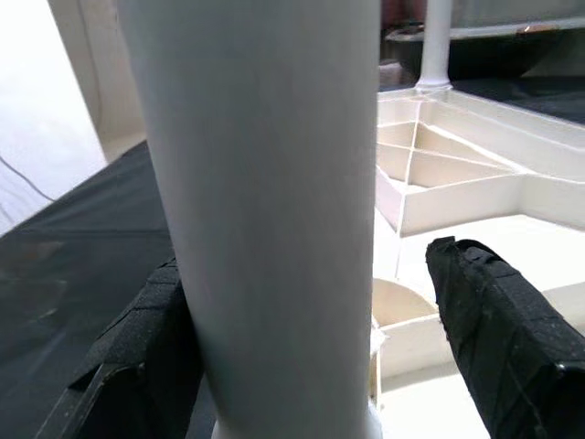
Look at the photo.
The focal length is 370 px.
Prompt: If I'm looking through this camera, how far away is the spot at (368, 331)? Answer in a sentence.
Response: The spot at (368, 331) has a depth from the camera of 7.9 cm.

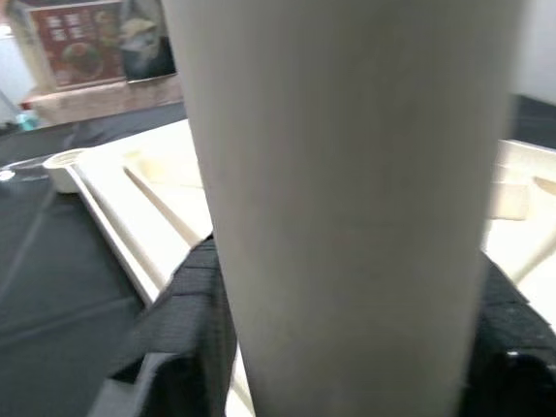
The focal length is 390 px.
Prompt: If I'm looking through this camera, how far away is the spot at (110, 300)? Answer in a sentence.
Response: The spot at (110, 300) has a depth from the camera of 32.1 cm.

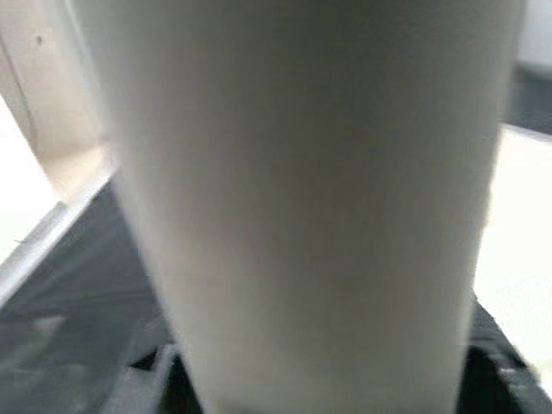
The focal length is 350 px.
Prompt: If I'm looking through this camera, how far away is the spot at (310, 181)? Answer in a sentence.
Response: The spot at (310, 181) has a depth from the camera of 4.1 cm.

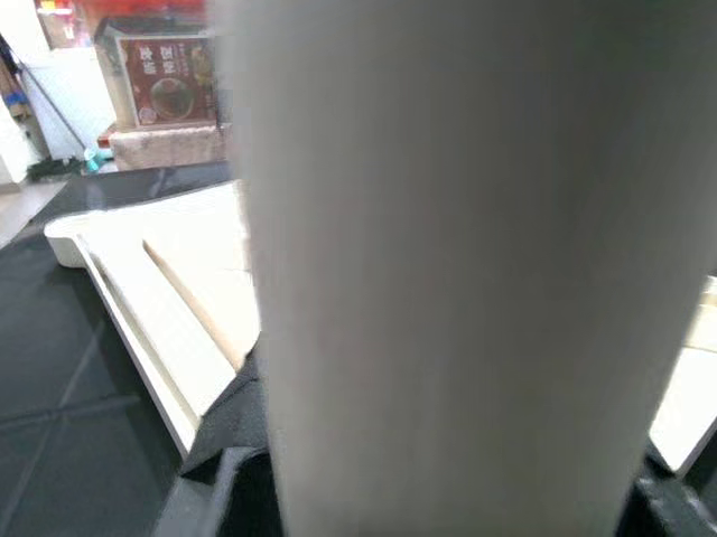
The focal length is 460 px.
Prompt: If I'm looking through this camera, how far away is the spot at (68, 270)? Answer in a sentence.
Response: The spot at (68, 270) has a depth from the camera of 44.7 cm.

